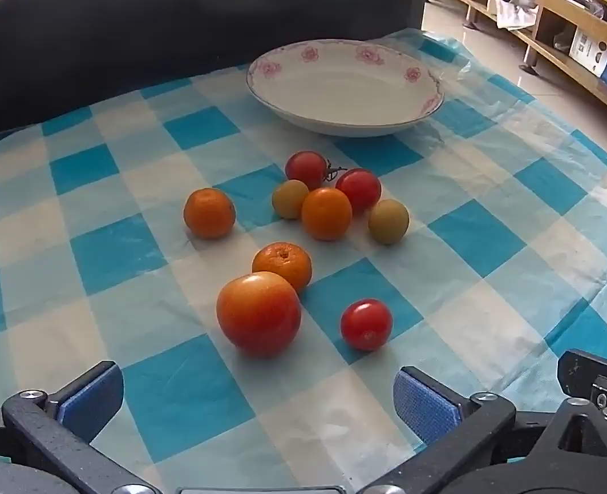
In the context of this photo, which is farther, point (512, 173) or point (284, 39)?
point (284, 39)

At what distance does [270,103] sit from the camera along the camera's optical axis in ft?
1.052

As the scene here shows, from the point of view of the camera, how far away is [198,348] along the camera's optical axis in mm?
211

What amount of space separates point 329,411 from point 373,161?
0.662 ft

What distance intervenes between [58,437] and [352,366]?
16.1cm

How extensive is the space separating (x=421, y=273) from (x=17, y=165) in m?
0.341

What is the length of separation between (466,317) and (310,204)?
4.47 inches

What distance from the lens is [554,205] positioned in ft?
0.983

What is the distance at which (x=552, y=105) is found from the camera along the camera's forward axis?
102.6cm

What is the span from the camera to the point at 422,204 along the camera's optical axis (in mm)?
295

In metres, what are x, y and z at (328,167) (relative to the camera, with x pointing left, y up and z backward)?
(-0.018, 0.056, -0.297)

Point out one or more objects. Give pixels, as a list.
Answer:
- mandarin (283, 264)

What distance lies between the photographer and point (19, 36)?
0.326 m

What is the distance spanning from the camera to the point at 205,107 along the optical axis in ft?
1.238

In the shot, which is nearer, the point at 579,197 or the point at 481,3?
the point at 579,197

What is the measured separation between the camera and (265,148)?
0.334 m

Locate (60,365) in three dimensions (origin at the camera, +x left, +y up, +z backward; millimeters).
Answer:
(127, -62, -193)
